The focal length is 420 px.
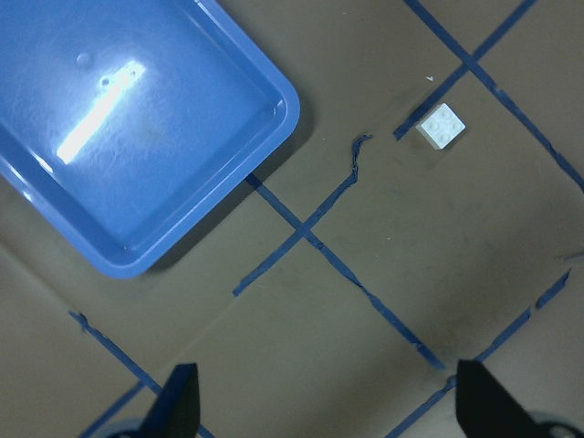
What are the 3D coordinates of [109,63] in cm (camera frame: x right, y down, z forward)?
(-19.0, -15.4, 42.5)

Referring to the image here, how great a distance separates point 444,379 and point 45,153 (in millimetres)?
490

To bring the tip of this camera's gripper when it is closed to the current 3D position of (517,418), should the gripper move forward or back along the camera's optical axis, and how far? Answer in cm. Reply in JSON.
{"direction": "back", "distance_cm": 4.9}

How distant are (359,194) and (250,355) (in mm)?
211

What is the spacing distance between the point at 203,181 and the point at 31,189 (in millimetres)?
165

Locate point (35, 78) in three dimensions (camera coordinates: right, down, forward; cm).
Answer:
(-26.7, -14.0, 42.6)

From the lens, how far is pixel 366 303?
45.6 cm

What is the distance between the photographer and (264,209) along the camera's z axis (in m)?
0.444

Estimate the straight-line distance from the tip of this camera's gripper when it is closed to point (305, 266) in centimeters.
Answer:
29.1

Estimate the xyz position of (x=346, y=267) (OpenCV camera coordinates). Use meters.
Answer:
(0.052, 0.055, 0.451)

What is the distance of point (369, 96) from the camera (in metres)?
0.431

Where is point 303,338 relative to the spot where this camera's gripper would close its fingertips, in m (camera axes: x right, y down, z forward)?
(-0.005, 0.073, 0.300)

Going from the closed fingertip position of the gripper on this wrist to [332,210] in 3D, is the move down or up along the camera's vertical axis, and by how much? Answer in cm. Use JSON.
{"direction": "up", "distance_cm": 6.6}

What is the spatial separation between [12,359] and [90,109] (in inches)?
11.33

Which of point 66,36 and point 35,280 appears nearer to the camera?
point 66,36

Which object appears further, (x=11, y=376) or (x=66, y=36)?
(x=11, y=376)

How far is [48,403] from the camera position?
0.467m

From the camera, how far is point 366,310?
1.498 ft

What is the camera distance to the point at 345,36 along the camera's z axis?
1.392ft

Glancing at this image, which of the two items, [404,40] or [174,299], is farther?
[174,299]

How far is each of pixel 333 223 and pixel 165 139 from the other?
194 millimetres

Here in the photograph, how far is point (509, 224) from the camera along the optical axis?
1.464 ft

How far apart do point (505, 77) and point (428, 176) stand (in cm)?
12.6

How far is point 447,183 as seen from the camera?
0.441 metres

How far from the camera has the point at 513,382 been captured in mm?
466
